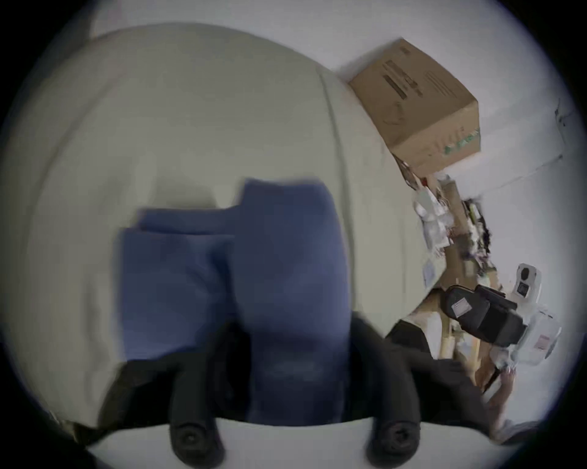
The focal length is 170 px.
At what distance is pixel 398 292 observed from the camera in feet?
0.988

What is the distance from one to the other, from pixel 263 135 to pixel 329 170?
0.115 meters

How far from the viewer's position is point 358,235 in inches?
10.09

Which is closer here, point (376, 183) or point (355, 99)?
point (376, 183)

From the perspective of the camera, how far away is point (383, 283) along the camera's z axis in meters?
0.270

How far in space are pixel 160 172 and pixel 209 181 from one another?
50 millimetres

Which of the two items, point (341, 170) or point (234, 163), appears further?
point (341, 170)

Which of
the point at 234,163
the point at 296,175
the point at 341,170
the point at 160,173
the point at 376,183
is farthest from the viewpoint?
the point at 376,183

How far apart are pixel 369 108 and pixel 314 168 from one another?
714mm

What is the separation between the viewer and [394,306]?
28.0cm

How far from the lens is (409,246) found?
0.392m

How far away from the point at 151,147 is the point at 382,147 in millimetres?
628

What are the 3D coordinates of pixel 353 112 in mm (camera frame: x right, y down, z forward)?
(193, -401, 452)

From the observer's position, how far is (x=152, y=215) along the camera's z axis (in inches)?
4.24

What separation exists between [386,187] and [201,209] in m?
0.413

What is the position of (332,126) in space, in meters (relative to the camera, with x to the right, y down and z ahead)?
(0.082, -0.231, 0.317)

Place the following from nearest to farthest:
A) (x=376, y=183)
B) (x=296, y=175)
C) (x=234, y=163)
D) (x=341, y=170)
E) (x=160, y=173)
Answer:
(x=160, y=173) → (x=234, y=163) → (x=296, y=175) → (x=341, y=170) → (x=376, y=183)

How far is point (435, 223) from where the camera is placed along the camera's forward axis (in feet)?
1.698

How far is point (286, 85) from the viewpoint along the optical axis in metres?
0.279

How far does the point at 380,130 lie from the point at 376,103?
15.8 cm

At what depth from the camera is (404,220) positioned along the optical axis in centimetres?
41.6

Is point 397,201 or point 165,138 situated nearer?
point 165,138

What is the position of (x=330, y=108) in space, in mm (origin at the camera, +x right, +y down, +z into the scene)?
(92, -315, 352)
